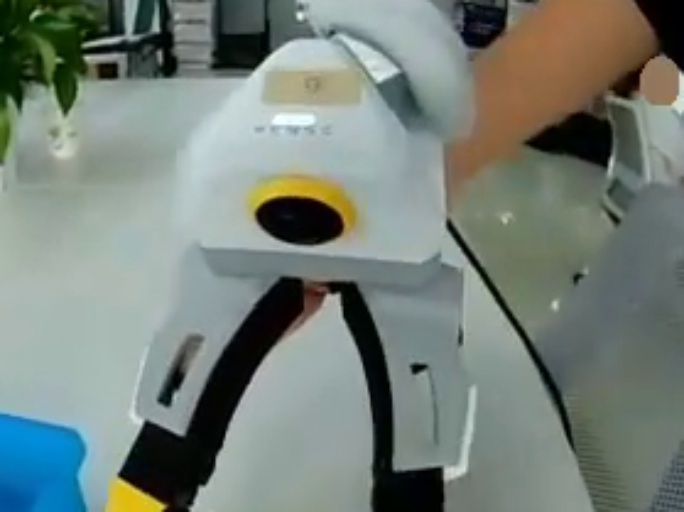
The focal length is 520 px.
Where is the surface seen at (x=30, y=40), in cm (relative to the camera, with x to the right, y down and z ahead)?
(-32.6, -25.5, 46.7)

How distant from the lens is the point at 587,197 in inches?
164.01

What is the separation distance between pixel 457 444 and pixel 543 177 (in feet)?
15.668

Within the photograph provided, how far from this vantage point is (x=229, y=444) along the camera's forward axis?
0.258 metres

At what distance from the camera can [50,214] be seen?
511mm

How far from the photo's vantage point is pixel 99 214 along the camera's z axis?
52.0 centimetres

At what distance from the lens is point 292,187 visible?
0.393 feet

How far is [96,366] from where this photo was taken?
0.976 ft

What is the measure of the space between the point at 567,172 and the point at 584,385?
16.384ft

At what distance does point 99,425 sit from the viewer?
252 mm

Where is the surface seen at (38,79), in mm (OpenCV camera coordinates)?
(-340, -220, 509)

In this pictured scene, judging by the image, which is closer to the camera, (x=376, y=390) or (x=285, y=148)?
(x=285, y=148)

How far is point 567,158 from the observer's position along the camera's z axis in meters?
5.218

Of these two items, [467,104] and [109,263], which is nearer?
[467,104]

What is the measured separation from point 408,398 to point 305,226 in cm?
6.3

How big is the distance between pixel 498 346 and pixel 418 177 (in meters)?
0.279

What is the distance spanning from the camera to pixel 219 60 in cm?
591.0

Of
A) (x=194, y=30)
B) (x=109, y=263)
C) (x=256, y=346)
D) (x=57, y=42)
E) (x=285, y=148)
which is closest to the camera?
(x=285, y=148)

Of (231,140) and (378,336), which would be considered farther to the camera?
(378,336)

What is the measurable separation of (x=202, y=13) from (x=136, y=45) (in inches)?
181.52

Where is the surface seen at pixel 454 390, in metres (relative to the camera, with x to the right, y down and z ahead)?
(0.036, 0.040, 0.153)

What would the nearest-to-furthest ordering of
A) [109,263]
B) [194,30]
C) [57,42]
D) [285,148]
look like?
1. [285,148]
2. [109,263]
3. [57,42]
4. [194,30]

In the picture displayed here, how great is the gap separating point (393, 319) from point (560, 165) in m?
5.447
